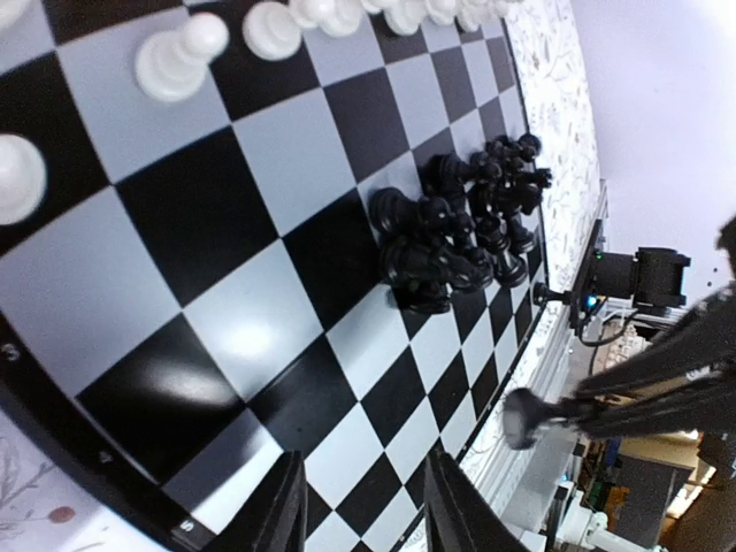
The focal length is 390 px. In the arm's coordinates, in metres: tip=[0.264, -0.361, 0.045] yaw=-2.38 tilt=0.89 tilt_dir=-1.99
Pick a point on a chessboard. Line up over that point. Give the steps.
Chessboard: pixel (202, 324)
Going straight down, the gripper lands at: (301, 433)
Error right in the picture: about -0.027 m
Error up in the picture: about 0.041 m
Picture right, in the arm's axes = (cos(yaw), sin(yaw)) = (cos(-2.38), sin(-2.38)) = (-0.724, -0.690)
Picture up, in the arm's axes = (-sin(yaw), cos(yaw)) = (0.690, -0.724)
Move = error right * picture right + error up * picture up = -0.027 * (-0.724, -0.690) + 0.041 * (0.690, -0.724) = (0.048, -0.011) m
Goal = tip + move = (0.264, -0.361) + (0.048, -0.011) = (0.312, -0.372) m
Length of the move = sqrt(0.048^2 + (-0.011)^2) = 0.049 m
Already lined up (within 0.02 m)? 0.049 >= 0.02, so no
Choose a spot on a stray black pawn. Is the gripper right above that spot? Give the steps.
Stray black pawn: pixel (510, 265)
Going straight down, the gripper lands at: (301, 433)
Error right in the picture: about 0.120 m
Error up in the picture: about 0.040 m
Picture right, in the arm's axes = (cos(yaw), sin(yaw)) = (cos(-2.38), sin(-2.38)) = (-0.724, -0.690)
Picture up, in the arm's axes = (-sin(yaw), cos(yaw)) = (0.690, -0.724)
Move = error right * picture right + error up * picture up = 0.120 * (-0.724, -0.690) + 0.040 * (0.690, -0.724) = (-0.059, -0.112) m
Goal = tip + move = (0.264, -0.361) + (-0.059, -0.112) = (0.205, -0.473) m
Length of the move = sqrt((-0.059)^2 + (-0.112)^2) = 0.127 m
Lined up (within 0.02 m)? 0.127 >= 0.02, so no
